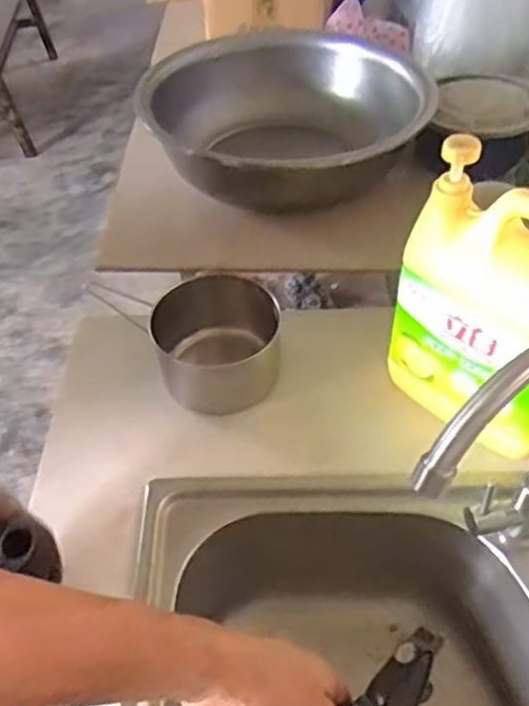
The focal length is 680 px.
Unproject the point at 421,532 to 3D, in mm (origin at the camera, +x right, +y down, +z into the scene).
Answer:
(154, 178, 689)

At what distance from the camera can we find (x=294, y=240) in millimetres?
998

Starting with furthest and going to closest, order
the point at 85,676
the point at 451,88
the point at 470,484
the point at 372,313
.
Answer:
1. the point at 451,88
2. the point at 372,313
3. the point at 470,484
4. the point at 85,676

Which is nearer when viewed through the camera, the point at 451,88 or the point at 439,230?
the point at 439,230

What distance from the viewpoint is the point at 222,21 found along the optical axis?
44.54 inches

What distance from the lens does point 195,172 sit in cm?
89.7

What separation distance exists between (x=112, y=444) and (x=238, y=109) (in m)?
0.57

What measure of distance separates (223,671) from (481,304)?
1.289 feet

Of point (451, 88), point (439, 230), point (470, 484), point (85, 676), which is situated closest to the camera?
point (85, 676)

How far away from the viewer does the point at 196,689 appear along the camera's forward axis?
376 millimetres

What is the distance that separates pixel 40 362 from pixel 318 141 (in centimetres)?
117.7

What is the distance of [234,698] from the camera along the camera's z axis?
0.38 meters

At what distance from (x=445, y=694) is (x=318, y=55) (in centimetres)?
85.3

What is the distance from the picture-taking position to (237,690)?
1.248 ft

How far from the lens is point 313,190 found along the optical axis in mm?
883

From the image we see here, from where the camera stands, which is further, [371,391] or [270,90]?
[270,90]

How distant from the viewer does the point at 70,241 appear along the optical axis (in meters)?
2.31

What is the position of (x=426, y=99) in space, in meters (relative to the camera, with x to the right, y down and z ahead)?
(0.201, -0.318, 0.867)

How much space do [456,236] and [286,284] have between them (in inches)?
30.97

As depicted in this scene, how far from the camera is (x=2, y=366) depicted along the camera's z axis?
1880 mm

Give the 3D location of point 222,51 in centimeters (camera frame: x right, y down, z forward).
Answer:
(-6.5, -45.5, 101.6)

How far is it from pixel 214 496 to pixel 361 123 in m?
0.61

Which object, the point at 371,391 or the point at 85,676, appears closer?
the point at 85,676
